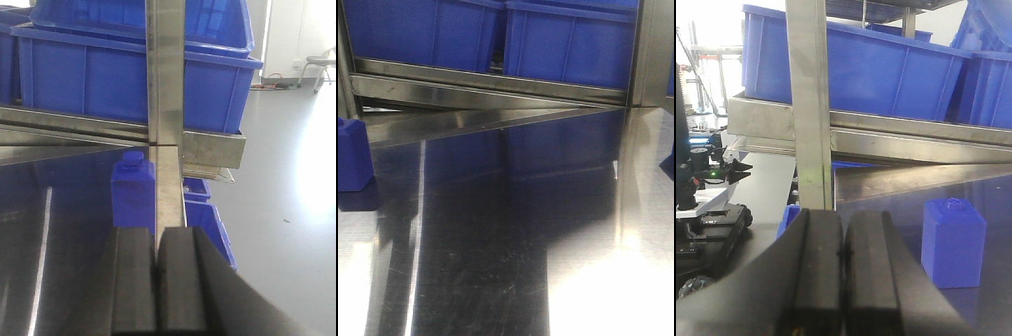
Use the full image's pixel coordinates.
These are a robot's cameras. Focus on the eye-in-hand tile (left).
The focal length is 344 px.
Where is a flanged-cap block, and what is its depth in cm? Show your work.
Pixel: (134, 192)
Opposite edges: (111, 192), (155, 192)
Size in the image = 155 - 111 = 44 px
Actual size ~ 4.5 cm
Distance = focal length * actual size / size in the image = 344 * 4.5 / 44 = 35.2 cm
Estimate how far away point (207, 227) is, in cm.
121.6
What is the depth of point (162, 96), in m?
0.608
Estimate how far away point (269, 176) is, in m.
2.423
